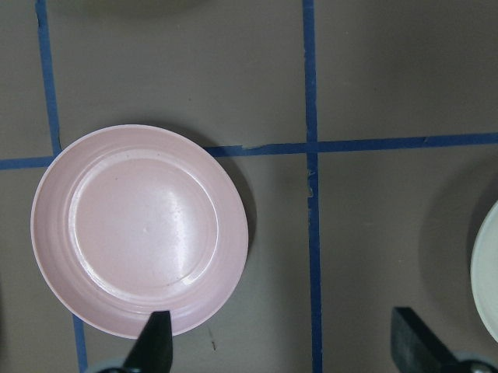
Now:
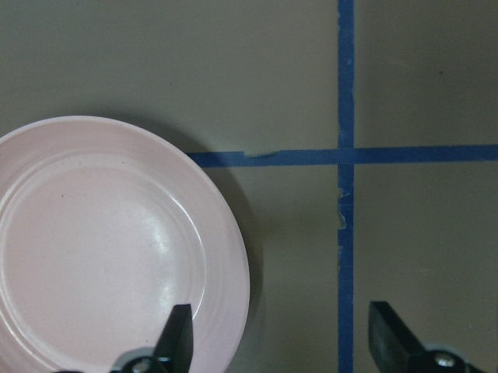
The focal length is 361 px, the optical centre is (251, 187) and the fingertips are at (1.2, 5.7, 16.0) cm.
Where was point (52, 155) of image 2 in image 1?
[108, 151]
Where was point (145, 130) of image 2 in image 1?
[173, 133]
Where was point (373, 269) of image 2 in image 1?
[333, 225]
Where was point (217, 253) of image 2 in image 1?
[225, 216]
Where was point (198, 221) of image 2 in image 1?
[211, 194]
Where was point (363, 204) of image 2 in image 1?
[325, 181]
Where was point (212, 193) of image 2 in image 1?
[221, 175]
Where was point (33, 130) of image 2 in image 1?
[96, 136]
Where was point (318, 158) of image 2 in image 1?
[293, 149]
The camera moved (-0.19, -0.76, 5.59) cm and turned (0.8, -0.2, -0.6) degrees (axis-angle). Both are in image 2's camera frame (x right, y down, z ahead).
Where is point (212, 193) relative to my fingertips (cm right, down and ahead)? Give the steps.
Match in image 1: (221, 175)
Lens distortion: small, but the shift is too small to rely on once the turn is undone
Depth ≈ 22.5 cm
Right of the camera = (x - centre x) · depth / focal length = (212 - 251) · 22.5 / 361 = -2.4 cm
Down from the camera = (y - centre y) · depth / focal length = (193 - 187) · 22.5 / 361 = 0.4 cm
From the fingertips = (right, down, depth) - fingertips = (-2.4, 0.4, 22.5) - (1.2, 5.7, 16.0) = (-3.6, -5.3, 6.5) cm
Between the fingers? no
